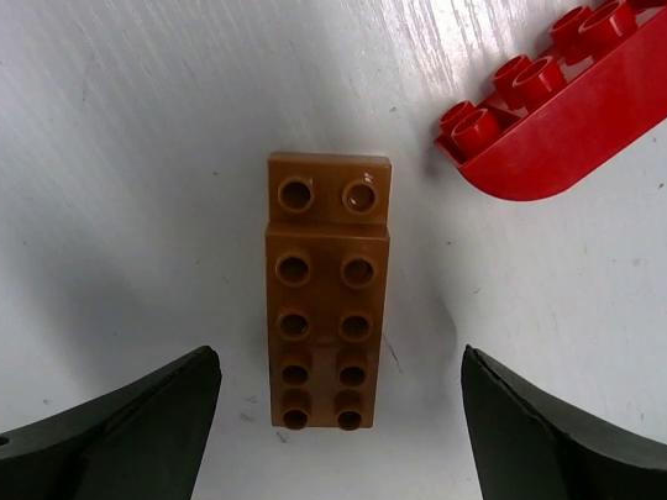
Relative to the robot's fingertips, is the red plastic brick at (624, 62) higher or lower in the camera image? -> higher
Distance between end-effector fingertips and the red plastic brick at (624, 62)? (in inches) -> about 4.0 in
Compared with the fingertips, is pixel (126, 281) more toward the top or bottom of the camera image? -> top
